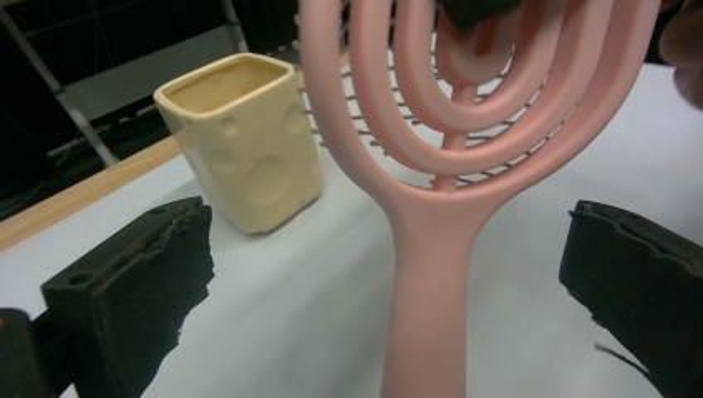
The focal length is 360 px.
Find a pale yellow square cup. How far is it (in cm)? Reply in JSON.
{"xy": [242, 140], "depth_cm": 22.9}
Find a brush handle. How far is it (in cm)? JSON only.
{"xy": [431, 274], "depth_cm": 10.3}
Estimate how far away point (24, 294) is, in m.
0.278
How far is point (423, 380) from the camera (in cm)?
10.7
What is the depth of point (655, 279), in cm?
6.7
